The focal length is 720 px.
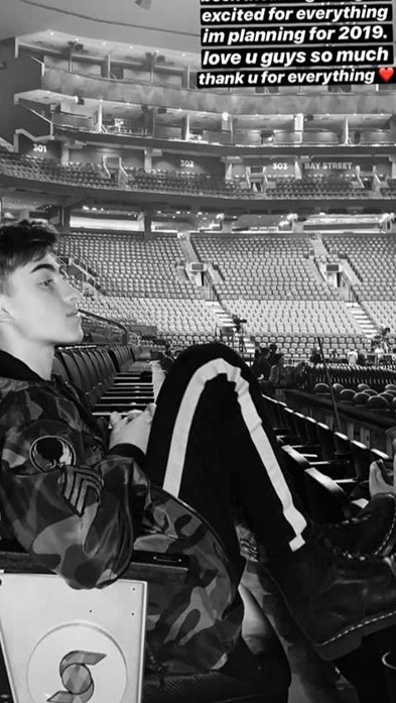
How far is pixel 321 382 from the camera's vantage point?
5.82m

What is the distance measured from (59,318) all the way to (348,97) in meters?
29.9

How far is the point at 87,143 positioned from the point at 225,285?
25.5ft

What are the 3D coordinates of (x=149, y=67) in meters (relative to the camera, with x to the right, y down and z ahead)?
(-1.86, -10.94, 27.35)

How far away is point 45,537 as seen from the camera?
0.79m

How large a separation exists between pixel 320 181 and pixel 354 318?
7186mm

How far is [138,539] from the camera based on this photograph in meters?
0.95

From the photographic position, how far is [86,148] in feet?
88.7

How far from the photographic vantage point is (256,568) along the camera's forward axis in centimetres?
229

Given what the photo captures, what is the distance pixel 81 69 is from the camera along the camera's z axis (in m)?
26.4

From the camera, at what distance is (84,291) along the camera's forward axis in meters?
19.1

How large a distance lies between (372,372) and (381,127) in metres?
25.1

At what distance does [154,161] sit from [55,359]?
26519mm

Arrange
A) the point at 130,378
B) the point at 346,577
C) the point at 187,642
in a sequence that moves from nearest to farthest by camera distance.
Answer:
the point at 187,642, the point at 346,577, the point at 130,378

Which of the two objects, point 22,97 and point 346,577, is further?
point 22,97

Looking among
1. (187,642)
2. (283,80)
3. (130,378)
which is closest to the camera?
(187,642)

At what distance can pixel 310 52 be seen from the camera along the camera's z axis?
6221 millimetres

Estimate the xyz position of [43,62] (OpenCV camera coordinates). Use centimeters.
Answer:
(-545, -1023, 2508)

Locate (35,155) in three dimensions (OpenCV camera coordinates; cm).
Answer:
(-567, -683, 2491)

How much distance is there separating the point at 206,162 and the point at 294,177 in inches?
141

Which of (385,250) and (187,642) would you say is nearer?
(187,642)

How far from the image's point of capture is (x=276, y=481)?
1.16 m

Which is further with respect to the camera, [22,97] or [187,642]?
[22,97]
